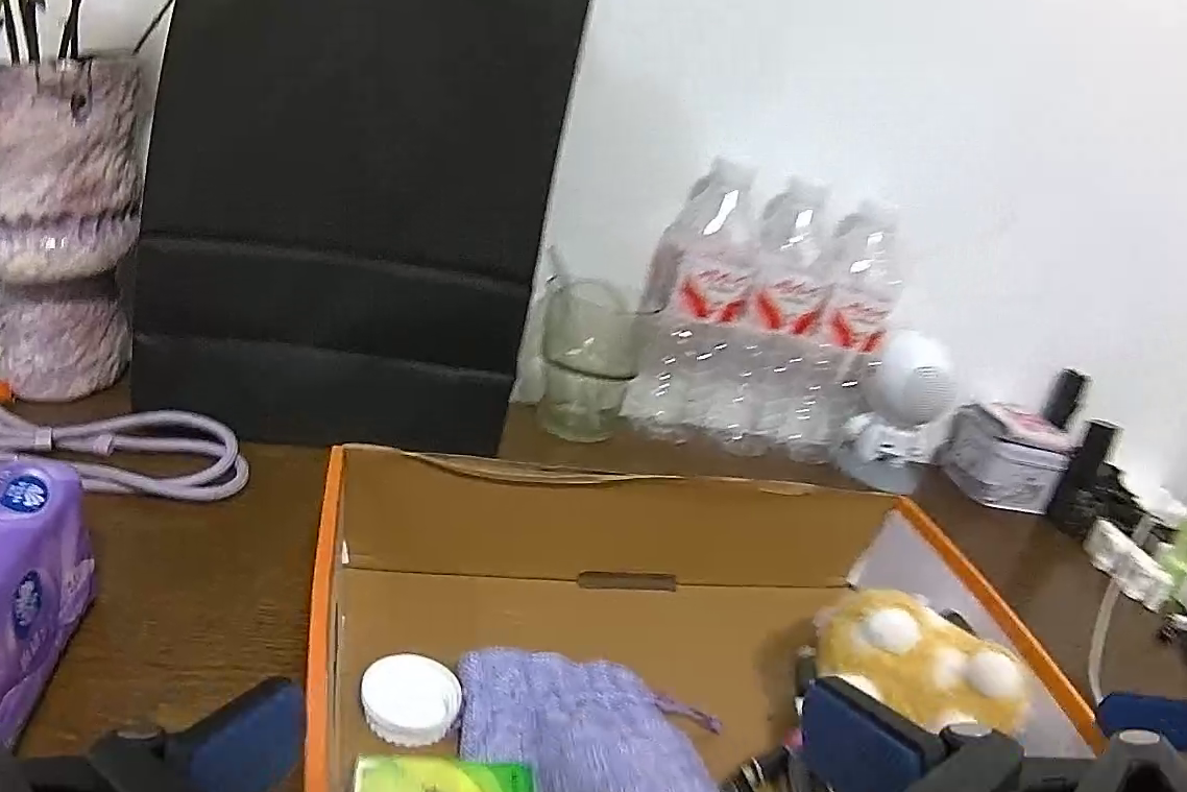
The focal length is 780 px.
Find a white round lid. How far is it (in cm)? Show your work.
Position in the image: (411, 699)
Edges: (361, 700), (462, 700)
Span in the image = 462 - 361 = 101 px
Actual span ≈ 4.1 cm
Distance = focal length * actual span / span in the image = 780 * 4.1 / 101 = 31.7 cm
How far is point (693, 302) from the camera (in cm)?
54.0
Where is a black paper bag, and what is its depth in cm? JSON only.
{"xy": [352, 212], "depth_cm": 42.7}
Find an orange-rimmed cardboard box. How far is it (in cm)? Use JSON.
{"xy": [518, 514], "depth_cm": 38.7}
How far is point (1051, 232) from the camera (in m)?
0.583
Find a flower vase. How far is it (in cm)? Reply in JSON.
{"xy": [49, 233], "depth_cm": 39.4}
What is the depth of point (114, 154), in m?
0.406
